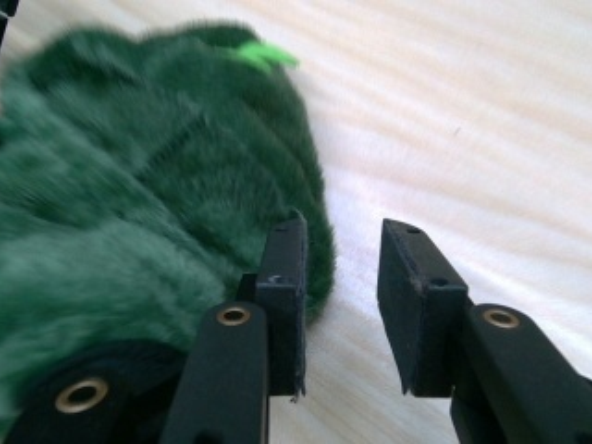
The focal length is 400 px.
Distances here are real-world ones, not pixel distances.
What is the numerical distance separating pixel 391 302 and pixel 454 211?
0.240 ft

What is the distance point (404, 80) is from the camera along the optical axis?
0.177 m

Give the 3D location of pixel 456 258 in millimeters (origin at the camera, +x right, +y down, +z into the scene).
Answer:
(57, 13, 141)

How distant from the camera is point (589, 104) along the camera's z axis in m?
0.166

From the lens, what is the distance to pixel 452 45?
18.4cm

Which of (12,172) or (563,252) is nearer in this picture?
(12,172)

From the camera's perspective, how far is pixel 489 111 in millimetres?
167

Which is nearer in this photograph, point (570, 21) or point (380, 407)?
point (380, 407)

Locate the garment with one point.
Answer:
[113, 213]

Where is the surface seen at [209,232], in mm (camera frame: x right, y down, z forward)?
(-22, 3, 105)

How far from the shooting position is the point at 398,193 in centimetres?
15.3

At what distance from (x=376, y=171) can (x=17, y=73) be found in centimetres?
14.2

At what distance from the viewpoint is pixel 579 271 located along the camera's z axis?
0.448 ft

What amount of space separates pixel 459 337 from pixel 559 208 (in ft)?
0.347

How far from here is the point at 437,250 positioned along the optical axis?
0.085 metres

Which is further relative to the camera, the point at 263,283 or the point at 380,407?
the point at 380,407

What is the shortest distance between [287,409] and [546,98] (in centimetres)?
16.2

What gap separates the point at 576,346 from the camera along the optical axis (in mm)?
126
